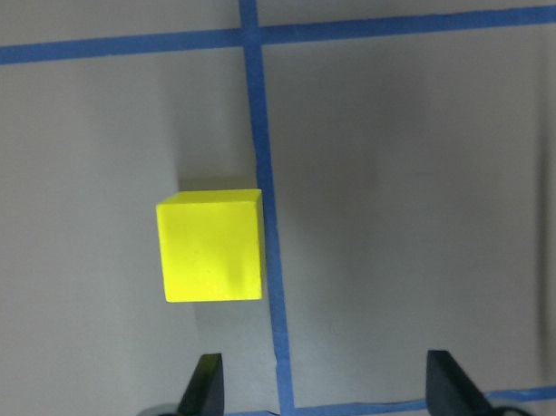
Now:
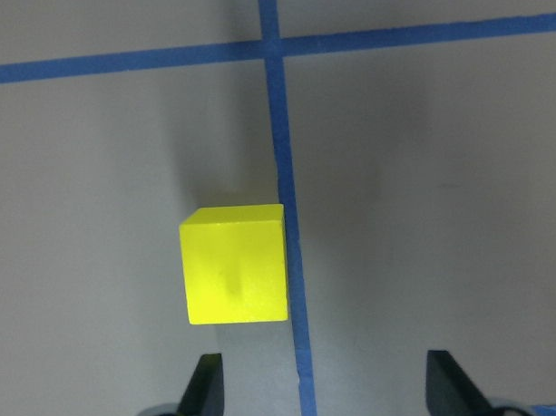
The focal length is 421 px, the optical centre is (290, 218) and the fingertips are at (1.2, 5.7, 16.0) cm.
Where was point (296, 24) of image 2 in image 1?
[274, 13]
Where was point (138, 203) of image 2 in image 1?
[119, 186]
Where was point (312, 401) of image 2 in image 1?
[289, 383]
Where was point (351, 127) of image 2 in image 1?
[328, 115]
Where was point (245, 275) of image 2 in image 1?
[221, 255]
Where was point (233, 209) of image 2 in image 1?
[212, 193]
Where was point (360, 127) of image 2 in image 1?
[337, 115]
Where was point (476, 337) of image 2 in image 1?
[451, 323]
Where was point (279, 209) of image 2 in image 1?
[257, 194]
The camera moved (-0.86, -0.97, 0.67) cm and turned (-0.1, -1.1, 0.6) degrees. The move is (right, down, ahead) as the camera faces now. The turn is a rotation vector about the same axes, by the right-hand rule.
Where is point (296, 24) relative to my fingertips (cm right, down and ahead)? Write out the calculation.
Same point in image 1: (274, 13)
Lens distortion: small
Without the rotation = (274, 13) rotated by (0.1, 1.1, -0.6) degrees = (280, 12)
Disparity in x = 280 - 296 = -16 px
Pixels from centre = 280 - 290 = -10 px
Depth = (focal length · move right - pixels from centre · move ahead) / disparity = (421 · (-0.86) - (-10) · 0.67) / (-16) = (-362.06 - (-6.7)) / (-16) = -355.36 / (-16) = 22.2 cm
Right of the camera = (x - centre x) · depth / focal length = (296 - 290) · 22.2 / 421 = 0.3 cm
Down from the camera = (y - centre y) · depth / focal length = (24 - 218) · 22.2 / 421 = -10.2 cm
From the fingertips = (right, down, depth) - fingertips = (0.3, -10.2, 22.2) - (1.2, 5.7, 16.0) = (-0.9, -15.9, 6.2) cm
Would closing now pinch that exact spot? no
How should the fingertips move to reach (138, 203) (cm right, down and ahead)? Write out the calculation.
Same point in image 1: (119, 186)
Lens distortion: small
Without the rotation = (119, 186) rotated by (0.1, 1.1, -0.6) degrees = (128, 187)
Disparity in y = 187 - 203 = -16 px
Pixels from centre = 187 - 218 = -31 px
Depth = (focal length · move down - pixels from centre · move ahead) / disparity = (421 · (-0.97) - (-31) · 0.67) / (-16) = (-408.37 - (-20.77)) / (-16) = -387.6 / (-16) = 24.2 cm
Right of the camera = (x - centre x) · depth / focal length = (138 - 290) · 24.2 / 421 = -8.7 cm
Down from the camera = (y - centre y) · depth / focal length = (203 - 218) · 24.2 / 421 = -0.9 cm
From the fingertips = (right, down, depth) - fingertips = (-8.7, -0.9, 24.2) - (1.2, 5.7, 16.0) = (-9.9, -6.6, 8.2) cm
Would closing now pinch that exact spot? no
